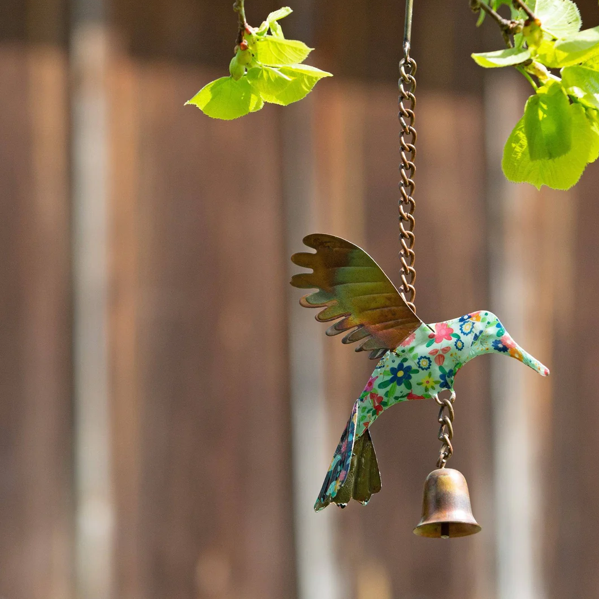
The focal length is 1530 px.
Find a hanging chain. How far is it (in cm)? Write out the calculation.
Position in the image: (405, 174)
Edge pixels: (405, 44), (412, 311)
Size in the image = √((412 − 405)² + (311 − 44)²) = 267 px
Real size ≈ 15.6 cm
Distance from the camera = focal length × real size ÷ size in the image = 1530 × 15.6 ÷ 267 = 89.4 cm
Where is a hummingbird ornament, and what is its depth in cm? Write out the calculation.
Position in the image: (393, 349)
Edge pixels: (360, 248), (378, 490)
Size in the image = √((378 − 360)² + (490 − 248)²) = 243 px
Real size ≈ 13.9 cm
Distance from the camera = focal length × real size ÷ size in the image = 1530 × 13.9 ÷ 243 = 87.5 cm
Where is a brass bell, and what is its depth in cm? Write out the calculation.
Position in the image: (446, 506)
Edge pixels: (444, 468), (447, 538)
Size in the image = √((447 − 444)² + (538 − 468)²) = 70 px
Real size ≈ 4.1 cm
Distance from the camera = focal length × real size ÷ size in the image = 1530 × 4.1 ÷ 70 = 89.6 cm
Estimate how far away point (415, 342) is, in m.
0.872
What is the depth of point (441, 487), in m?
0.893
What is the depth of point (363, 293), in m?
0.869
